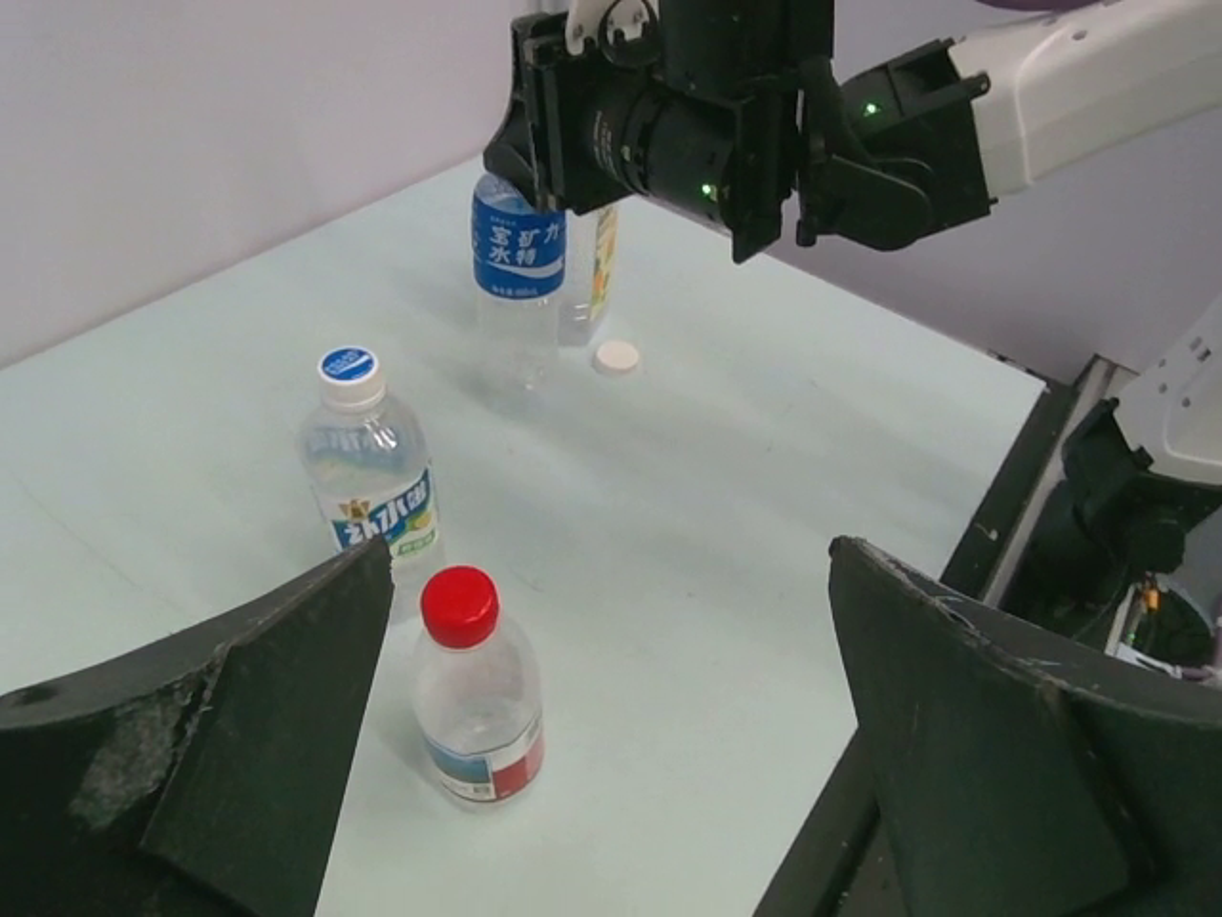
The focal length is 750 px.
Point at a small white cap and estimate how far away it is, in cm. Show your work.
Pixel: (350, 371)
Edge pixels: (350, 346), (355, 411)
Size in pixels = √((355 - 350)² + (411 - 346)²) = 65 px
Real size ≈ 3.3 cm
Depth = focal length · real size / size in pixels = 750 · 3.3 / 65 = 38.1 cm
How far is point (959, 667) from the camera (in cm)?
9.4
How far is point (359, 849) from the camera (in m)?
0.39
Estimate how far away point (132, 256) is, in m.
0.67
